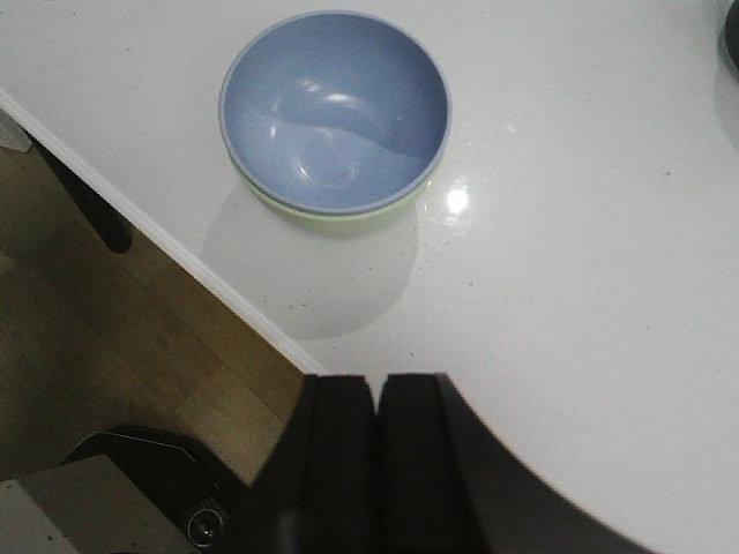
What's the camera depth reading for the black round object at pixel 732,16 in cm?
The black round object at pixel 732,16 lies at roughly 46.2 cm from the camera.

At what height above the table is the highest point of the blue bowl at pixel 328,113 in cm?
The top of the blue bowl at pixel 328,113 is 8.4 cm above the table.

